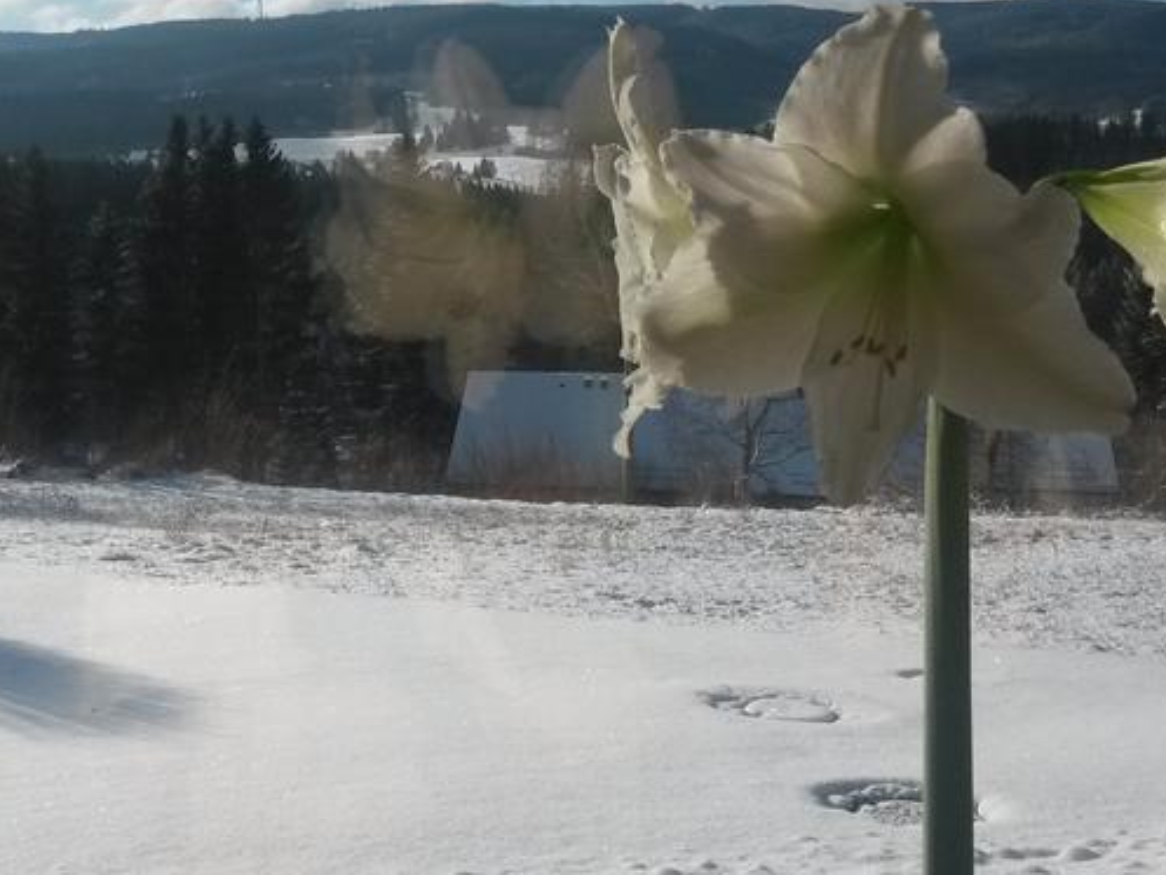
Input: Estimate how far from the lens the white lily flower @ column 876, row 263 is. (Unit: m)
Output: 0.765 m
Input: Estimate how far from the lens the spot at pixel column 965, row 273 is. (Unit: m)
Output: 0.754 m
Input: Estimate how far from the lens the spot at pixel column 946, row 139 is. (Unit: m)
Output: 0.748 m
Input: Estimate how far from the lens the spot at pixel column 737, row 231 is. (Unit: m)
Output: 0.756 m
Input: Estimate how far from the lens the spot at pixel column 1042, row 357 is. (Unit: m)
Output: 0.756 m
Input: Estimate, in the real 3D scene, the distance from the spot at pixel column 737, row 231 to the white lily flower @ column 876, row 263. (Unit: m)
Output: 0.048 m
